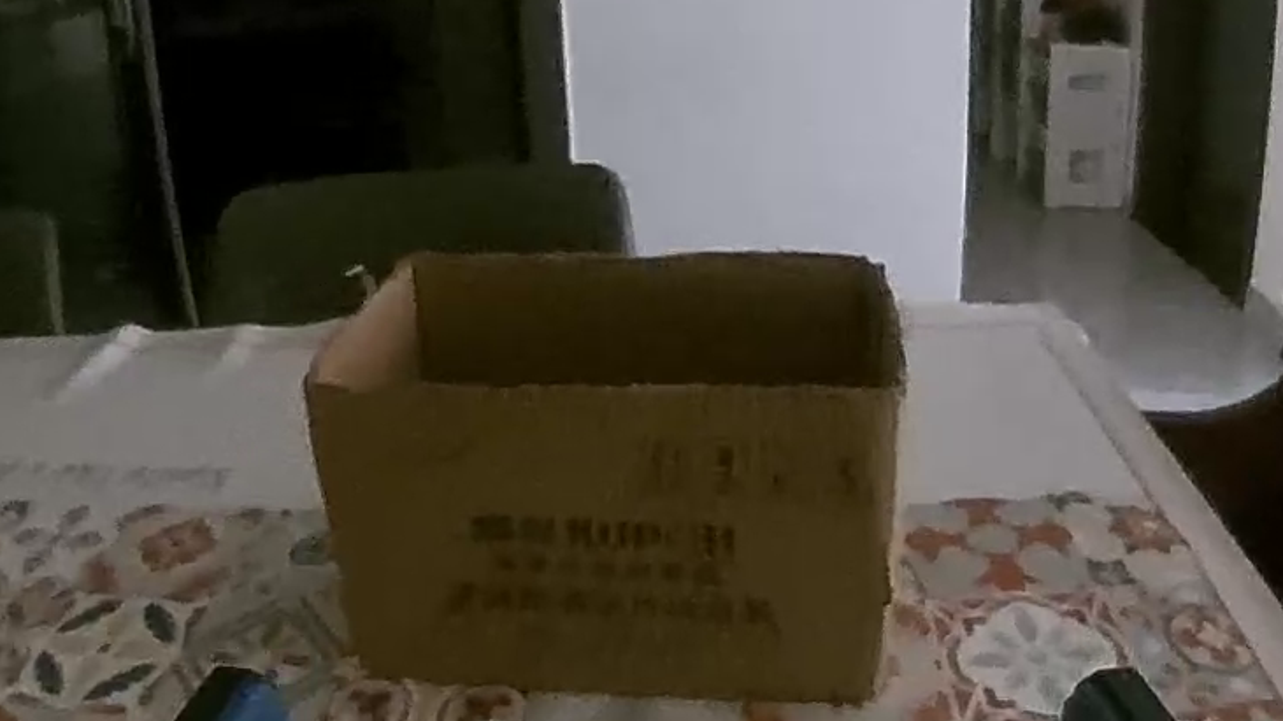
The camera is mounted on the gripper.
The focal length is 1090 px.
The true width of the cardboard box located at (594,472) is 22 centimetres.
